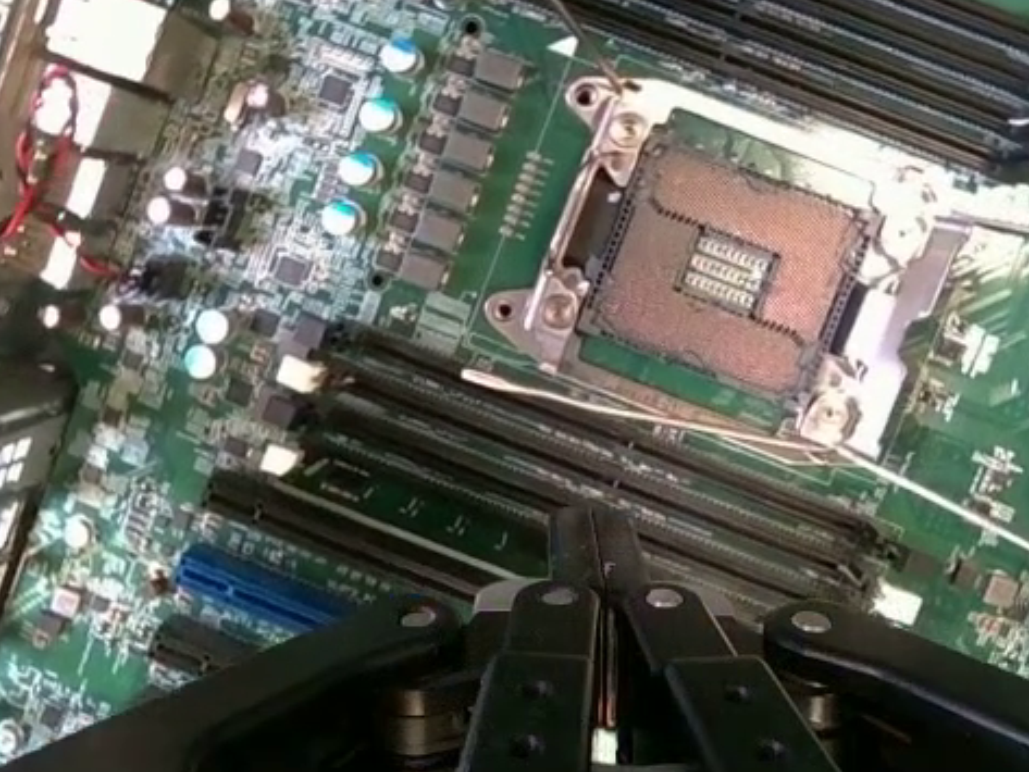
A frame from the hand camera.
How wide should I open the fingers to get around the bare processor socket at x=725, y=259? Measure in centimetres.
Answer:
Approximately 5.7 centimetres.
